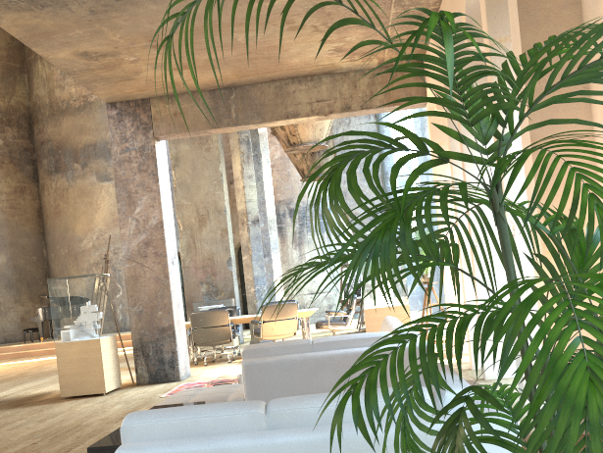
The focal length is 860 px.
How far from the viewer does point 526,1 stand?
18.2 feet

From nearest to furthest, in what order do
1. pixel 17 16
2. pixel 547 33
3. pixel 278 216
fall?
pixel 547 33 < pixel 17 16 < pixel 278 216

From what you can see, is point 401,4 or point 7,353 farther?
point 7,353

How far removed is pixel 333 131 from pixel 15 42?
1398 cm

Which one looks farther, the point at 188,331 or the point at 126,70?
the point at 188,331

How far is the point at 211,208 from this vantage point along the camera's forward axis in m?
18.6

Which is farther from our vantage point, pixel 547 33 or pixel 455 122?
pixel 455 122

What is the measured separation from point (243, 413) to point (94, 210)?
23274 millimetres

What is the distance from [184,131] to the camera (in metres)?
11.7

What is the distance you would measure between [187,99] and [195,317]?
366 centimetres

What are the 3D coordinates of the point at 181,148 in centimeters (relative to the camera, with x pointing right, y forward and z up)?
(-259, 1877, 166)

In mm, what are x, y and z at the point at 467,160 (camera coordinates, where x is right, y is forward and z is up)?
(364, 1938, 143)

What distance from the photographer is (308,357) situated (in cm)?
608

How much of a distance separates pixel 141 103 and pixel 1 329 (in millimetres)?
16332

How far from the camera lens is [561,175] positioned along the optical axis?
1.65 m

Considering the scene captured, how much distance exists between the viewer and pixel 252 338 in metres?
17.7

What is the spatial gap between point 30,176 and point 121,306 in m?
5.43

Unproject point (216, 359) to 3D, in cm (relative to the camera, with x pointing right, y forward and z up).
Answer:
(-140, 1396, -218)

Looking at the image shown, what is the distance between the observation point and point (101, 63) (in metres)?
9.87

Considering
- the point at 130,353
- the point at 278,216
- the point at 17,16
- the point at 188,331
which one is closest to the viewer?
the point at 17,16

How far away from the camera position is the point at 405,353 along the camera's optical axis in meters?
6.04

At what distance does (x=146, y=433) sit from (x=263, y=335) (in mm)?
10714

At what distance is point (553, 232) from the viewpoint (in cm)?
195
